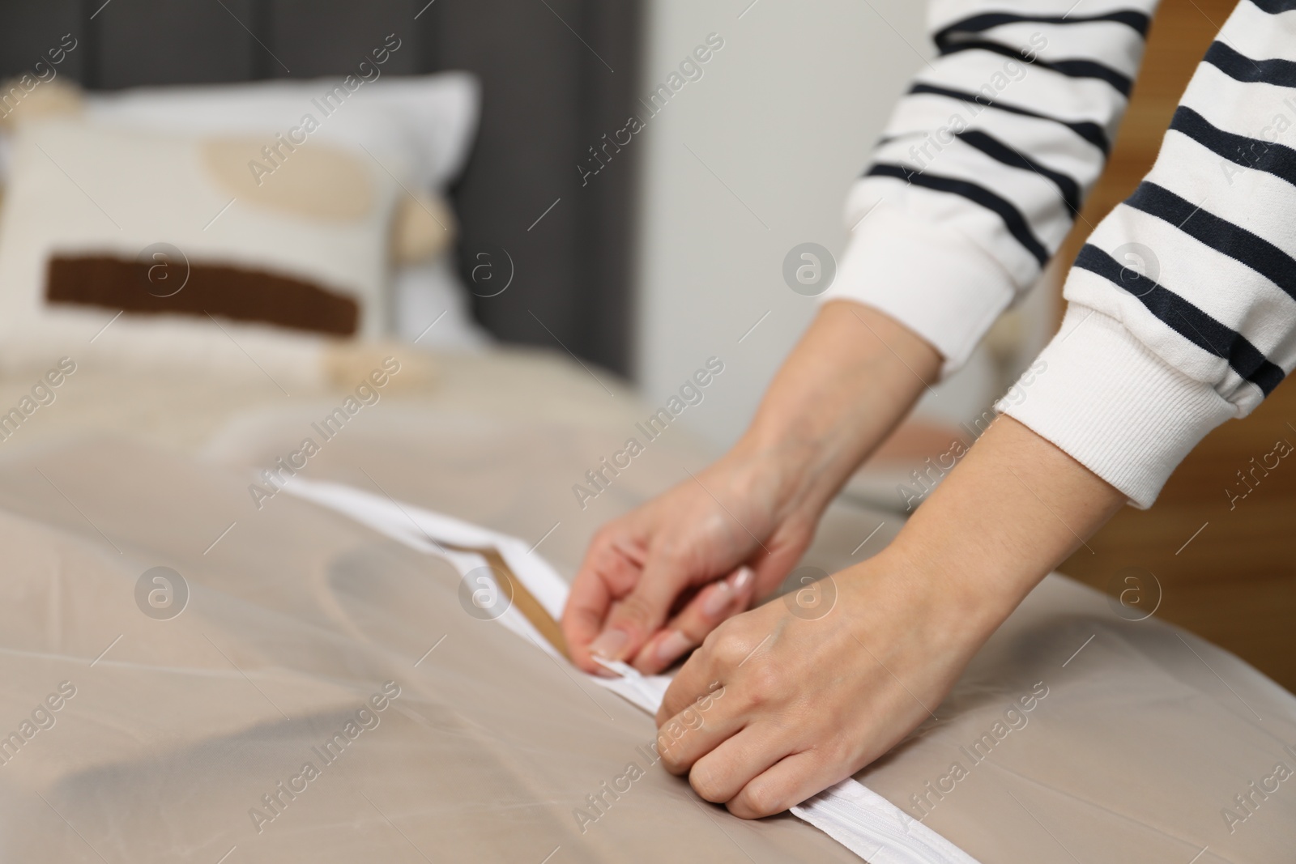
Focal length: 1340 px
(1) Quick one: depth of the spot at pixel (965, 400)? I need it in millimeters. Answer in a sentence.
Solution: Relative to the camera, the spot at pixel (965, 400) sits at a depth of 2135 millimeters.
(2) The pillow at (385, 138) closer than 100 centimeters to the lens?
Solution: Nope.
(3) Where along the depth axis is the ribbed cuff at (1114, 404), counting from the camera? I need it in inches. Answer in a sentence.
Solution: The depth of the ribbed cuff at (1114, 404) is 23.4 inches.
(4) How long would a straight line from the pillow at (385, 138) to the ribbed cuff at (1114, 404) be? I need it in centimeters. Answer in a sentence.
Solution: The pillow at (385, 138) and the ribbed cuff at (1114, 404) are 128.8 centimeters apart.
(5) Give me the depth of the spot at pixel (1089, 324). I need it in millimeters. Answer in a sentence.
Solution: In camera coordinates, the spot at pixel (1089, 324) has a depth of 613 millimeters.
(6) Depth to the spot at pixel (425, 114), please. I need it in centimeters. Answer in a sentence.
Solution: In camera coordinates, the spot at pixel (425, 114) has a depth of 183.7 centimeters.
